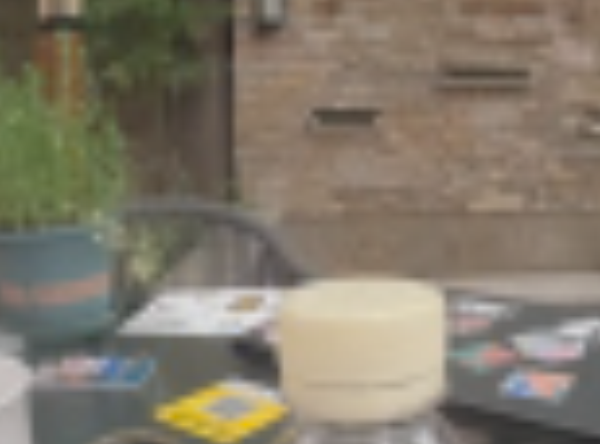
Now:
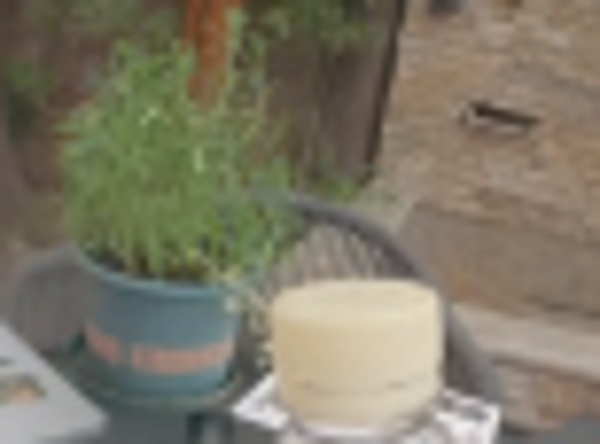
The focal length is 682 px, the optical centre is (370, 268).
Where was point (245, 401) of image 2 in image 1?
[132, 322]
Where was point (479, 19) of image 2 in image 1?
[303, 31]
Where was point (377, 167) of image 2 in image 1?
[238, 188]
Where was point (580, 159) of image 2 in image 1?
[426, 137]
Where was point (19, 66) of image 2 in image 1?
out of view
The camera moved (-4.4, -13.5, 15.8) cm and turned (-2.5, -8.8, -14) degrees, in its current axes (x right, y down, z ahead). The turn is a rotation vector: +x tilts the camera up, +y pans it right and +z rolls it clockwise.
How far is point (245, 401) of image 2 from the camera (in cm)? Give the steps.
Same point in image 1: (132, 322)
Lens distortion: too large to triangulate
Depth ≈ 56.4 cm
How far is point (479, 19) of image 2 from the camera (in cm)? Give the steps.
Same point in image 1: (303, 31)
Lens distortion: too large to triangulate
Depth ≈ 300.2 cm
